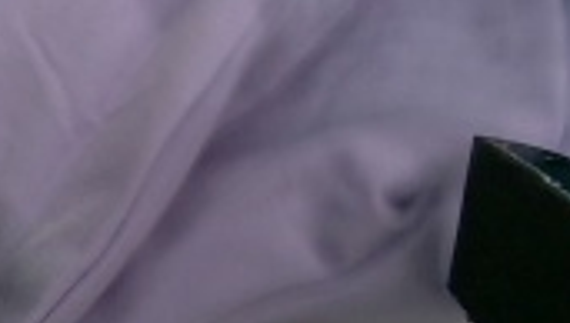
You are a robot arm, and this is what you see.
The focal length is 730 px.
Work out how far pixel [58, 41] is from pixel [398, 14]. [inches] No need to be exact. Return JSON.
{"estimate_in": 2}
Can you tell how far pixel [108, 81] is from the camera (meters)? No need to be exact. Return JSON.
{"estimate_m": 0.11}
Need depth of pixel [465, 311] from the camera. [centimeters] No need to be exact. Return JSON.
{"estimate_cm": 10}
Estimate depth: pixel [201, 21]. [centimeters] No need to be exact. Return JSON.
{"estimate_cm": 11}
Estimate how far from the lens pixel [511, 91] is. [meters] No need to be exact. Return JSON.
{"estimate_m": 0.11}
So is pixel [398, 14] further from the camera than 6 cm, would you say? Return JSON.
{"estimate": true}
